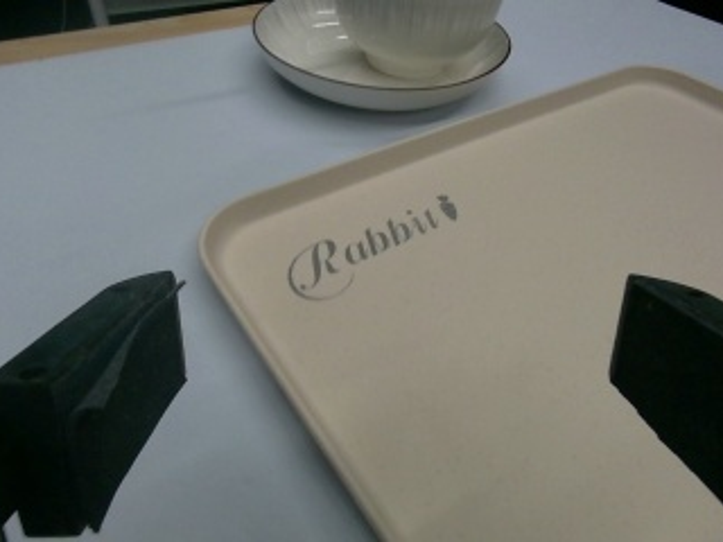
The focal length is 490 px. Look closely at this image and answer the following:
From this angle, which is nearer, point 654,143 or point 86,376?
point 86,376

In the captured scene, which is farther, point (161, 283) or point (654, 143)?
point (654, 143)

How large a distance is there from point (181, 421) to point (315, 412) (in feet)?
0.154

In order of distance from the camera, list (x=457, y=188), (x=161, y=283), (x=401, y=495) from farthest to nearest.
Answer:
(x=457, y=188)
(x=401, y=495)
(x=161, y=283)

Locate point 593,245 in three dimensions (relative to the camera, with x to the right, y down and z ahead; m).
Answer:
(0.117, -0.013, 0.250)

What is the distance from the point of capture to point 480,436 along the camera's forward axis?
17.5 centimetres

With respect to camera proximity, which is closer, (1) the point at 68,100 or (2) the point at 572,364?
(2) the point at 572,364

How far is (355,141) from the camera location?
30.5 cm

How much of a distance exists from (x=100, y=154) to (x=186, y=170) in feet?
0.173

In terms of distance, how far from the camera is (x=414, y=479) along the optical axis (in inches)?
6.39

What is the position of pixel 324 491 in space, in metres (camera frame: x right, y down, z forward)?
(-0.012, 0.072, 0.159)

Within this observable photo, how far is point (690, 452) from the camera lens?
8.0 centimetres

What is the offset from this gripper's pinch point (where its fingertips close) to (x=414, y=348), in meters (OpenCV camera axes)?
(0.014, 0.024, 0.085)

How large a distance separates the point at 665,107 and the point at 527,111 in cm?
11.6

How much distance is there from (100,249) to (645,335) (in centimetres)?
22.3

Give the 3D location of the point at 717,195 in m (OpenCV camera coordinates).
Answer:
(0.207, -0.044, 0.288)

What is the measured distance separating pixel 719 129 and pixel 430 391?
30.6 cm

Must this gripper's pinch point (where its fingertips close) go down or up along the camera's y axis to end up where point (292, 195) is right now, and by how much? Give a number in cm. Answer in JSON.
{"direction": "up", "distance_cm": 4.6}

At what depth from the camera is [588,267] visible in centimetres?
23.8

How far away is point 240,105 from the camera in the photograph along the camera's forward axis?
0.325 metres

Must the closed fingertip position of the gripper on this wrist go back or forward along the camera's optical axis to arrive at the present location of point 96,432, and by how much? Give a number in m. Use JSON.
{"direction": "back", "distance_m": 0.048}

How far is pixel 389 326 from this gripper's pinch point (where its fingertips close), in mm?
93

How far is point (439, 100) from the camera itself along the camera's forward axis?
306 millimetres

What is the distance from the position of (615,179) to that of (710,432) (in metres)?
0.246

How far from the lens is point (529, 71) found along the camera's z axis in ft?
1.276

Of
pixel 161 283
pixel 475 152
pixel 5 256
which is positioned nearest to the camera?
pixel 161 283

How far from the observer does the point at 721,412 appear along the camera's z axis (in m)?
0.075
